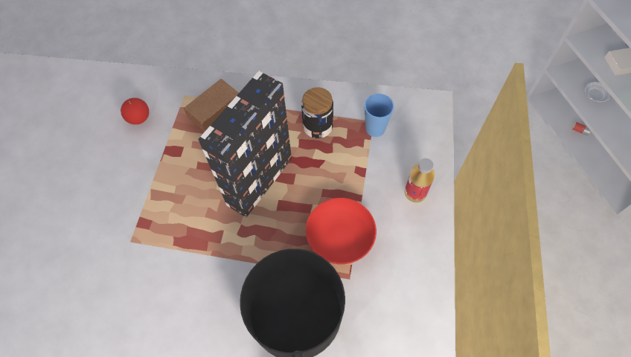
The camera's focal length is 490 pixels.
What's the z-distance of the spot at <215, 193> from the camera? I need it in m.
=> 1.166 meters
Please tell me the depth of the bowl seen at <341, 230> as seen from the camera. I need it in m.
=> 1.114 meters
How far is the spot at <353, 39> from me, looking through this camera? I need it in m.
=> 2.213 meters
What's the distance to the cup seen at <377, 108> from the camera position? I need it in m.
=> 1.211 meters
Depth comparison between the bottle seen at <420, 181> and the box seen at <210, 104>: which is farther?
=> the box
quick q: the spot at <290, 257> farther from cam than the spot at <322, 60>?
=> no
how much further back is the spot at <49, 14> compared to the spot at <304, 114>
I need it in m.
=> 1.158 meters
